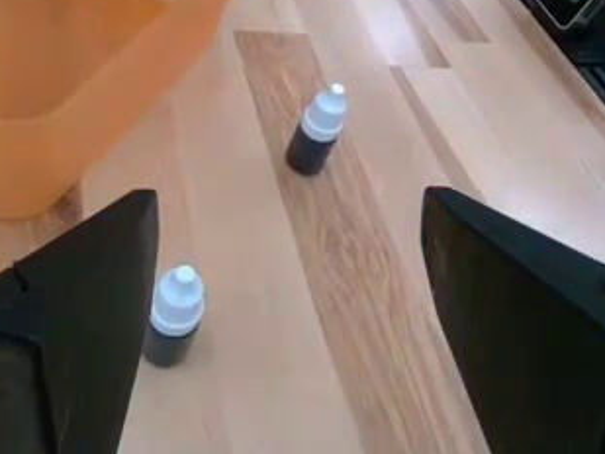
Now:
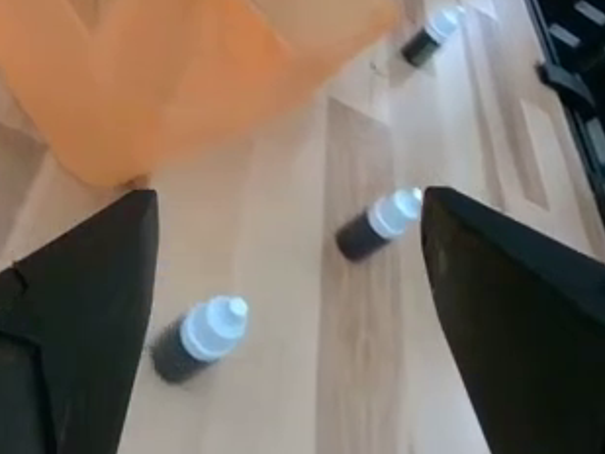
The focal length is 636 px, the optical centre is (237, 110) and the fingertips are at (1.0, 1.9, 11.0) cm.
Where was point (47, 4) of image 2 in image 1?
out of view
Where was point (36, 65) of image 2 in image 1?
out of view
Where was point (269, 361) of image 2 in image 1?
[257, 302]
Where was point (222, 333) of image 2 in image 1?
[182, 304]
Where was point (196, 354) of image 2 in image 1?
[169, 331]
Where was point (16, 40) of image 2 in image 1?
out of view
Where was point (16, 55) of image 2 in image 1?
out of view
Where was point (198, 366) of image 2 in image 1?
[183, 341]
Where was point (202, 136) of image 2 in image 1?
[112, 124]
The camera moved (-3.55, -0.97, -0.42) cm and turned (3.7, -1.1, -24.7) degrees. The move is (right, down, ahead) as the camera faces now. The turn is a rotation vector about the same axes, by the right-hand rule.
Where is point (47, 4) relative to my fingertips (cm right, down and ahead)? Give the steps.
Match in image 1: out of view, so can't triangulate
Depth ≈ 22.2 cm
Right of the camera = (x − centre x) × depth ÷ focal length = (47 − 237) × 22.2 ÷ 636 = -6.6 cm
Down from the camera = (y − centre y) × depth ÷ focal length = (4 − 110) × 22.2 ÷ 636 = -3.7 cm
Offset = (right, down, depth) − fingertips = (-6.6, -3.7, 22.2) − (1.0, 1.9, 11.0) = (-7.6, -5.6, 11.2) cm
Would closing now pinch that exact spot? no
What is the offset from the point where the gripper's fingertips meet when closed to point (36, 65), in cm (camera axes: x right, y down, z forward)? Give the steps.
Match in image 1: out of view, so can't triangulate
Depth ≈ 24.3 cm
Right of the camera = (x − centre x) × depth ÷ focal length = (36 − 237) × 24.3 ÷ 636 = -7.7 cm
Down from the camera = (y − centre y) × depth ÷ focal length = (65 − 110) × 24.3 ÷ 636 = -1.7 cm
Offset = (right, down, depth) − fingertips = (-7.7, -1.7, 24.3) − (1.0, 1.9, 11.0) = (-8.7, -3.6, 13.3) cm
Would closing now pinch that exact spot? no
